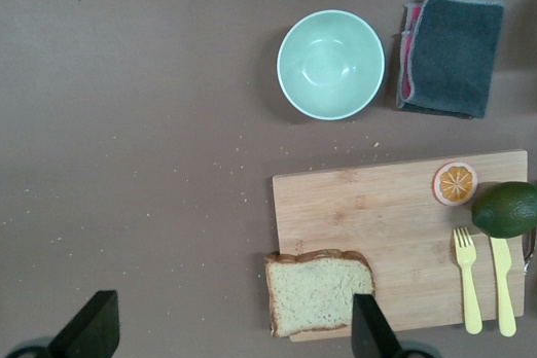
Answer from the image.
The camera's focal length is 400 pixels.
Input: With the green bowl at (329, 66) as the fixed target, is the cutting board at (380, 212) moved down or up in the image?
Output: up
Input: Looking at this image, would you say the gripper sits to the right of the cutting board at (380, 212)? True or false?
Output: false
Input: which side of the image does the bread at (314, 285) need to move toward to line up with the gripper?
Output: left
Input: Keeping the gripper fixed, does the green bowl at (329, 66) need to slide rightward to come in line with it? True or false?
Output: false
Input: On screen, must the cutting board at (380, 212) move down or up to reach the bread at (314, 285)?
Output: down
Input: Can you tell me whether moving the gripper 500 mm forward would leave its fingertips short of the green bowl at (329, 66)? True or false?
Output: false
